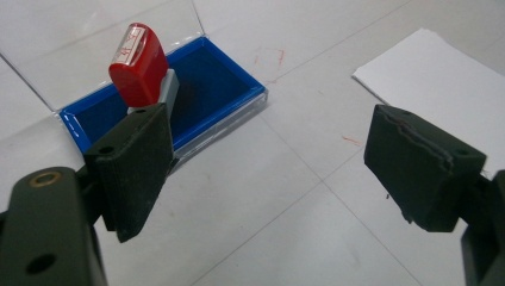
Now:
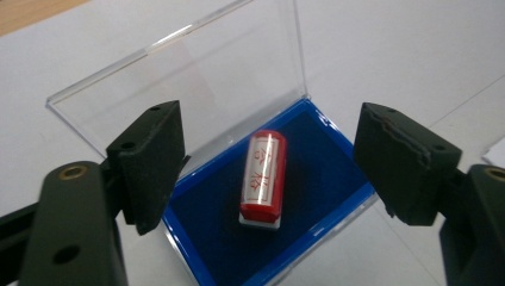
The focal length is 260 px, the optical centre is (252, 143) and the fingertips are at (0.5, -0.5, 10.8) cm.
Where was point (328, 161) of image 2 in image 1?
[217, 79]
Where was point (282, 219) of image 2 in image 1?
[172, 119]
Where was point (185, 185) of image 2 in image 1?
[82, 105]
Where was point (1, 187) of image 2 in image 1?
out of view
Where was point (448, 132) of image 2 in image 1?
[328, 61]
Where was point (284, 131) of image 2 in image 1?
[182, 61]
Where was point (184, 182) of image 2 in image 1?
[80, 104]
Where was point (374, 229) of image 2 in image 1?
[258, 131]
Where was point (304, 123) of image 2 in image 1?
[200, 54]
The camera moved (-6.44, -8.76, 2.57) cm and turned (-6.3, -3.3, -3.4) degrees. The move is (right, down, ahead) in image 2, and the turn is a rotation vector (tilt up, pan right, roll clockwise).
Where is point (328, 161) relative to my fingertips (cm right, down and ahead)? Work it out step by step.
Match in image 1: (217, 79)
Lens distortion: small
Corrected for the turn = (217, 79) rotated by (6.3, 3.3, 3.4) degrees = (236, 47)
Shift in y = 47 - 161 = -114 px
Pixels from centre = 47 - 143 = -96 px
Depth = (focal length * move down - pixels from centre * move ahead) / shift = (260 * (-8.76) - (-96) * 2.57) / (-114) = (-2277.6 - (-246.72)) / (-114) = -2030.88 / (-114) = 17.8 cm
Right of the camera = (x - centre x) * depth / focal length = (328 - 252) * 17.8 / 260 = 5.2 cm
Down from the camera = (y - centre y) * depth / focal length = (161 - 143) * 17.8 / 260 = 1.2 cm
From the fingertips = (right, down, depth) - fingertips = (5.2, 1.2, 17.8) - (0.5, -0.5, 10.8) = (4.7, 1.7, 7.0) cm
If I closed now, would that point be between the fingertips? no
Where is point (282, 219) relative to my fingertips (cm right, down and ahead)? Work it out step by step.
Match in image 1: (172, 119)
Lens distortion: small
Corrected for the turn = (172, 119) rotated by (6.3, 3.3, 3.4) degrees = (189, 86)
Shift in y = 86 - 219 = -133 px
Pixels from centre = 86 - 143 = -57 px
Depth = (focal length * move down - pixels from centre * move ahead) / shift = (260 * (-8.76) - (-57) * 2.57) / (-133) = (-2277.6 - (-146.49)) / (-133) = -2131.11 / (-133) = 16.0 cm
Right of the camera = (x - centre x) * depth / focal length = (282 - 252) * 16.0 / 260 = 1.8 cm
Down from the camera = (y - centre y) * depth / focal length = (219 - 143) * 16.0 / 260 = 4.7 cm
From the fingertips = (right, down, depth) - fingertips = (1.8, 4.7, 16.0) - (0.5, -0.5, 10.8) = (1.3, 5.2, 5.2) cm
If I closed now, would that point be between the fingertips? no
